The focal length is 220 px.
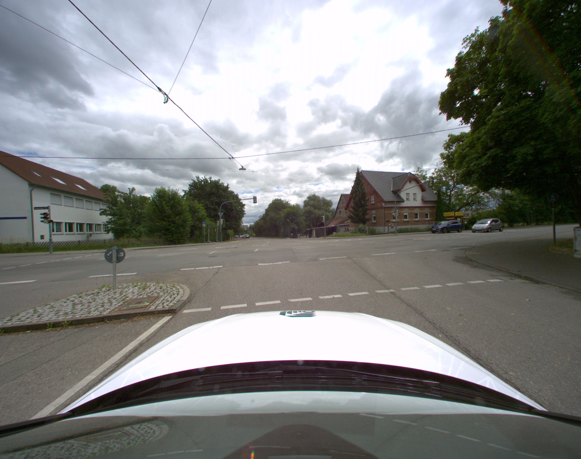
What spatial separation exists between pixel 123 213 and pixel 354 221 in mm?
32981

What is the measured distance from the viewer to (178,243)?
27.9 meters

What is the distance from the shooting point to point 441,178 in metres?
37.8

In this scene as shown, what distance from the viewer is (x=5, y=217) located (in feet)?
71.8

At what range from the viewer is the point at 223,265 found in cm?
950

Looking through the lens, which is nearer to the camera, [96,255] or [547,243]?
[547,243]

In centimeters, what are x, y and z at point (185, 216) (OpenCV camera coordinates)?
(-1391, -150, 2759)

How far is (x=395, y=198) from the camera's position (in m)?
28.2

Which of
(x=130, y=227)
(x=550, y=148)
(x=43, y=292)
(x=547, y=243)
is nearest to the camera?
(x=43, y=292)

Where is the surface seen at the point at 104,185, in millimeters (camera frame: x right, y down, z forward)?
(-56196, -12290, 64111)

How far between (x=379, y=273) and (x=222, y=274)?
518cm

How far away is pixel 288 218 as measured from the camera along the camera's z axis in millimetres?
48708

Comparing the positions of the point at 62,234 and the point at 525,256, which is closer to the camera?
the point at 525,256

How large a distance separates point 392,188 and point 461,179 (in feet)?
83.9

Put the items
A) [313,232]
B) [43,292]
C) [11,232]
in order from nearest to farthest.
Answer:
[43,292], [11,232], [313,232]

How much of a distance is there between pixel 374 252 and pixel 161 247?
778 inches

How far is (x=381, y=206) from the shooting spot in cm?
3272

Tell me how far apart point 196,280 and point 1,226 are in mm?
30535

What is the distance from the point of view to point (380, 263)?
28.0 feet

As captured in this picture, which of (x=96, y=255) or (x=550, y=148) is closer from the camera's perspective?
(x=550, y=148)

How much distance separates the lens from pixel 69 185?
30.3m

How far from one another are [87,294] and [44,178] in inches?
1342

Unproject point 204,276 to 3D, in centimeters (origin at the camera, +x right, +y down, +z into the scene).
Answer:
(-303, 159, 729)
